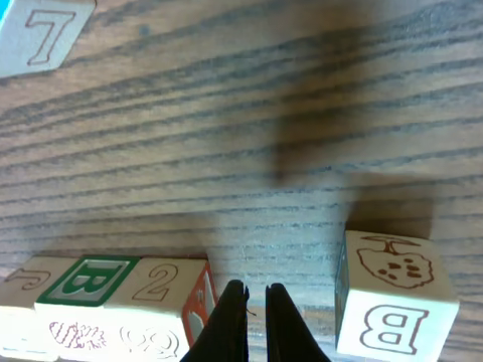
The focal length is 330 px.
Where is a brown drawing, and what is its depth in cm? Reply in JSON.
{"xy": [405, 269], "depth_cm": 9.9}
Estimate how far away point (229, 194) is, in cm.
12.1
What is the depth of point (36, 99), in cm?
11.8
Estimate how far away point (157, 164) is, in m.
0.121
